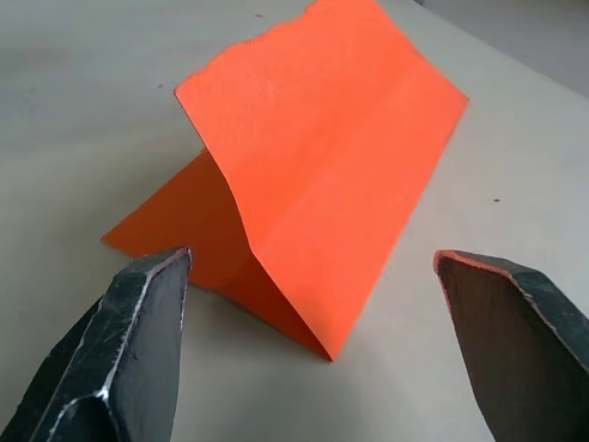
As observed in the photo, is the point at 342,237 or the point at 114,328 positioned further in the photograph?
the point at 342,237

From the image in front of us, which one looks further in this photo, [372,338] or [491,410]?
[372,338]

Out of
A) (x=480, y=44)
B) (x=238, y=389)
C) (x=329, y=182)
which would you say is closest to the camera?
(x=238, y=389)

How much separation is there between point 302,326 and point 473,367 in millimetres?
39

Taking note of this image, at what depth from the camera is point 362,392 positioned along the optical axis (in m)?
0.108

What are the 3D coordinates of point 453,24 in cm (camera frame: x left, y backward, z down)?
(-8.6, -25.2, -10.7)

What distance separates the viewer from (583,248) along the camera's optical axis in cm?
14.4

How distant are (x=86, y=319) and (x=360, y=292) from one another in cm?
7.4

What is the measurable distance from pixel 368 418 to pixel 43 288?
83 millimetres

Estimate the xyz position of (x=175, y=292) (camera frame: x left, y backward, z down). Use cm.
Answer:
(2.4, -9.5, 1.5)

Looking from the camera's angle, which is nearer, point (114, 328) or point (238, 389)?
point (114, 328)

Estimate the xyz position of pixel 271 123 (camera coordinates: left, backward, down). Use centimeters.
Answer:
(0.6, -12.2, -2.5)

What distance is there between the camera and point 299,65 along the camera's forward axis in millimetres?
136

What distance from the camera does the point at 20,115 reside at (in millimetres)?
159

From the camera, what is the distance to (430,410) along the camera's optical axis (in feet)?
0.348

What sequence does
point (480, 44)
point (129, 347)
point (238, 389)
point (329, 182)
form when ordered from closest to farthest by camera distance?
point (129, 347)
point (238, 389)
point (329, 182)
point (480, 44)

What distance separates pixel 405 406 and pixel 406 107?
105 mm

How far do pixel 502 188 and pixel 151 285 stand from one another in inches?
5.03

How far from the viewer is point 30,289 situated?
113mm

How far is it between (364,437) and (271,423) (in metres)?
0.020

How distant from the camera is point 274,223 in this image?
11.6 centimetres

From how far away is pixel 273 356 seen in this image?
0.366 feet

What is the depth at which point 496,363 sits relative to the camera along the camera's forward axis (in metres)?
0.082
